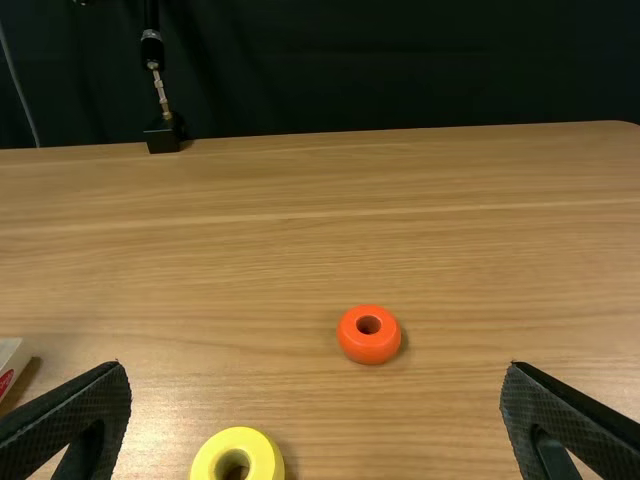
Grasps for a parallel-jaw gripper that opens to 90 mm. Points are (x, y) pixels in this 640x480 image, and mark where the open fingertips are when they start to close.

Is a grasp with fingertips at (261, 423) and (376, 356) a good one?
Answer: No

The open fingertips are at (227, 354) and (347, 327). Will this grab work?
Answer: No

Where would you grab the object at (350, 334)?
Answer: [[323, 338], [414, 345]]

